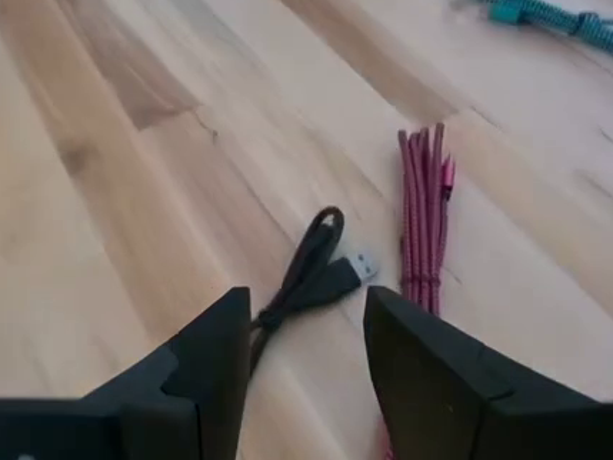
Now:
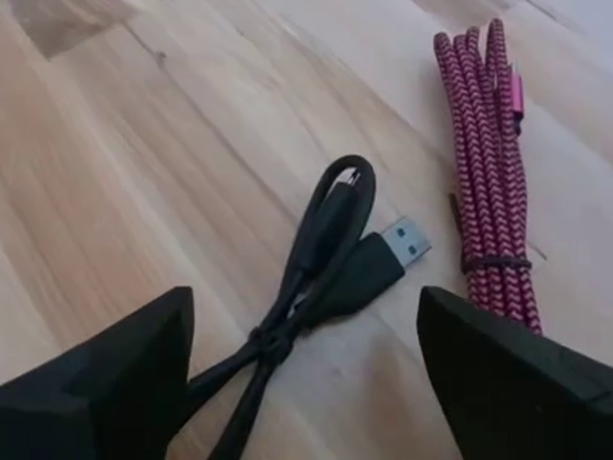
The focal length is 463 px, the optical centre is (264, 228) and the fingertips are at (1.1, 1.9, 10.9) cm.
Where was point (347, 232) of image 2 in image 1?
[323, 253]
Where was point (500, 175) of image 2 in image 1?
[431, 225]
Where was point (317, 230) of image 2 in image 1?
[306, 253]
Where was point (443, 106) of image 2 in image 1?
[400, 177]
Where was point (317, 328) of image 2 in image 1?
[301, 311]
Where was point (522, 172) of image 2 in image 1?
[446, 223]
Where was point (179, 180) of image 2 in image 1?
[222, 217]
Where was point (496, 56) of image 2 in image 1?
[437, 147]
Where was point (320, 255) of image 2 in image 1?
[306, 266]
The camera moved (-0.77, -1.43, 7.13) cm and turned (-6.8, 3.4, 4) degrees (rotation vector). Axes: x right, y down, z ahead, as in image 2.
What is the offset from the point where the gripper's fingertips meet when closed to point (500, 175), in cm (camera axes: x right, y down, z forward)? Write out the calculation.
In image 1: (431, 225)
Lens distortion: small
Corrected for the turn = (431, 225) rotated by (6.8, -3.4, -4) degrees = (399, 160)
Parallax in x = 399 - 500 = -101 px
Pixels from centre = 399 - 264 = 135 px
Depth = (focal length × move right - pixels from centre × move ahead) / parallax = (463 × (-0.77) - 135 × 7.13) / (-101) = (-356.51 - 962.55) / (-101) = -1319.06 / (-101) = 13.1 cm
Right of the camera = (x - centre x) × depth / focal length = (500 - 264) × 13.1 / 463 = 6.7 cm
Down from the camera = (y - centre y) × depth / focal length = (175 - 228) × 13.1 / 463 = -1.5 cm
From the fingertips = (right, down, depth) - fingertips = (6.7, -1.5, 13.1) - (1.1, 1.9, 10.9) = (5.6, -3.4, 2.2) cm
Is that point where the fingertips would close? no
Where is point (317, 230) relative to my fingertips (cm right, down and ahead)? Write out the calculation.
In image 1: (306, 253)
Lens distortion: small
Corrected for the turn = (306, 253) rotated by (6.8, -3.4, -4) degrees = (278, 196)
Parallax in x = 278 - 317 = -39 px
Pixels from centre = 278 - 264 = 14 px
Depth = (focal length × move right - pixels from centre × move ahead) / parallax = (463 × (-0.77) - 14 × 7.13) / (-39) = (-356.51 - 99.82) / (-39) = -456.33 / (-39) = 11.7 cm
Right of the camera = (x - centre x) × depth / focal length = (317 - 264) × 11.7 / 463 = 1.3 cm
Down from the camera = (y - centre y) × depth / focal length = (230 - 228) × 11.7 / 463 = 0.1 cm
From the fingertips = (right, down, depth) - fingertips = (1.3, 0.1, 11.7) - (1.1, 1.9, 10.9) = (0.2, -1.8, 0.8) cm
Is that point where the fingertips would close? maybe
